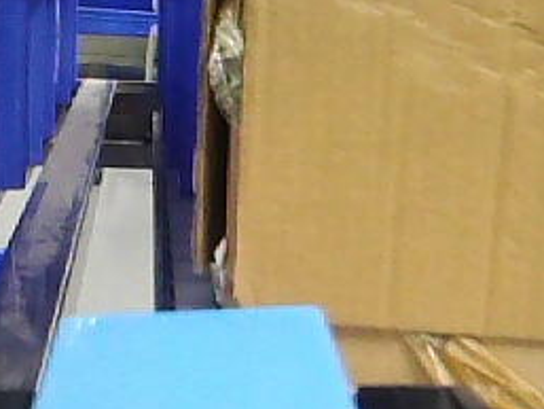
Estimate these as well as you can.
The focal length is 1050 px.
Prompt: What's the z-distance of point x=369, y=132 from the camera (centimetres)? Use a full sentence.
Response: The camera is separated from point x=369, y=132 by 43.2 centimeters.

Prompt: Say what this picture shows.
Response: A large brown cardboard box stands behind a bright light blue object, with dark blue structures and a pale strip to the left.

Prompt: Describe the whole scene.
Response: A large tan cardboard surface fills much of the right side, with crinkled, clear plastic-like material showing along its left edge. A smooth light blue object sits at the bottom of the view, and shiny tan strips are visible at the lower right. On the left, dark blue upright shapes and dark rails border a pale strip that runs into the background.

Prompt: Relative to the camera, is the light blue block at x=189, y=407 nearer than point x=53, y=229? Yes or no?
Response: yes

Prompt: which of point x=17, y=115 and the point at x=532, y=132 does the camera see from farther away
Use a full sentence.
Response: Of point x=17, y=115 and the point at x=532, y=132, the one sitting further away is point x=17, y=115.

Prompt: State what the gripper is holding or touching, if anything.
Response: Unclear; no gripper fingers are plainly visible

